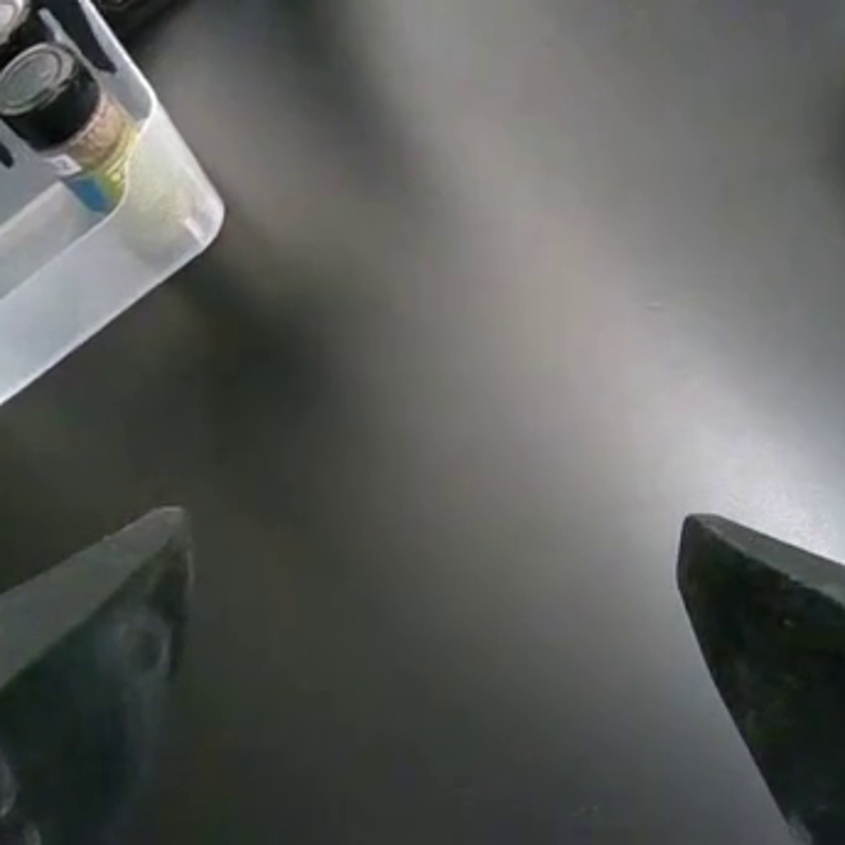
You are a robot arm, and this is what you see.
<question>Please say whether the dark lid located at [47, 87] lies to the right of the robot's hand. True or false?</question>
<answer>false</answer>
<question>How much more must the gripper move forward for its fingers to be level with the dark lid located at [47, 87], in millimeters? Leave out the unit.</question>
<answer>283</answer>
